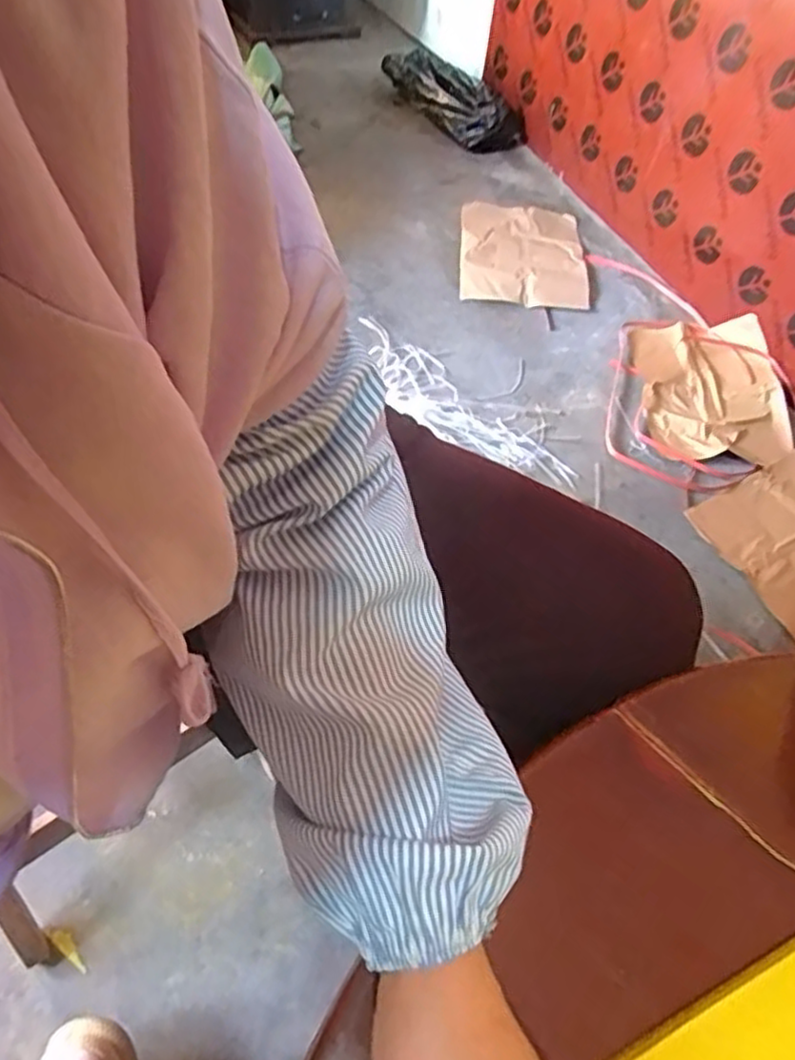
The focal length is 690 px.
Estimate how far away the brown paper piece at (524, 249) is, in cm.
149.8
